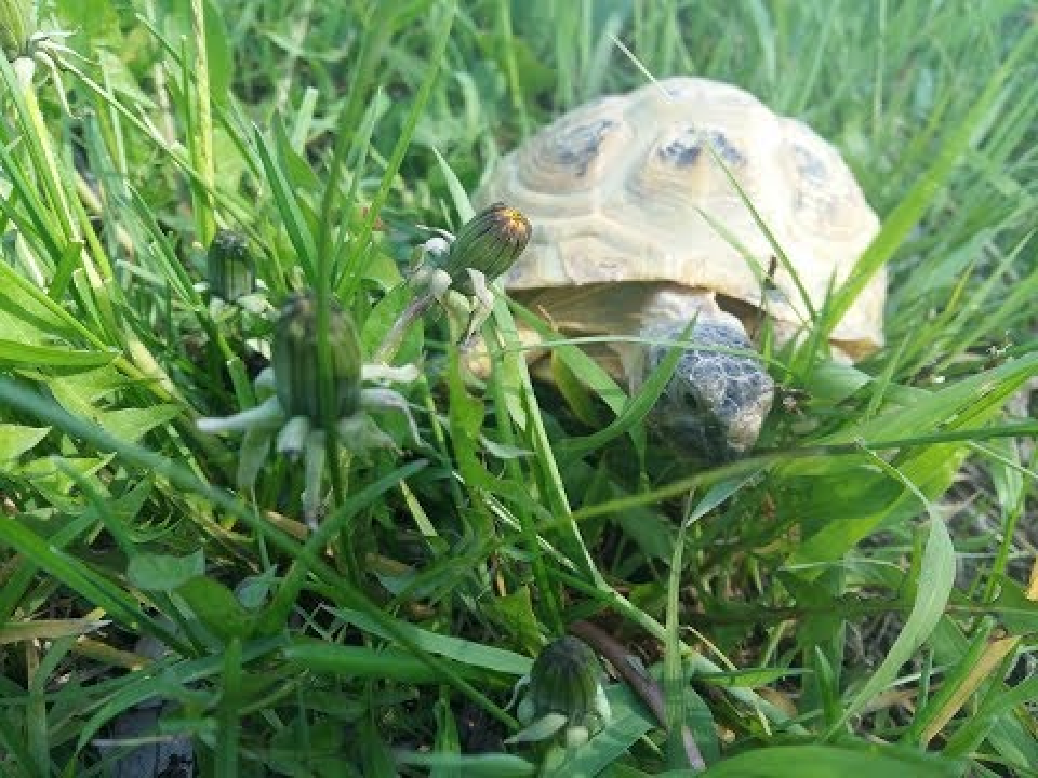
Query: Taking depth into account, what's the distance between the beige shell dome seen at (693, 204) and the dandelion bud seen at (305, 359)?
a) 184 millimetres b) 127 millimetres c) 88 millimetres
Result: a
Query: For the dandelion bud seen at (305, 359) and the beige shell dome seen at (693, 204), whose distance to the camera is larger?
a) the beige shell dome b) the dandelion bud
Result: a
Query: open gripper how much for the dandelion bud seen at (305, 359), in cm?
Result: 1.4 centimetres
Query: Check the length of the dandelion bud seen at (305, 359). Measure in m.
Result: 0.020 metres
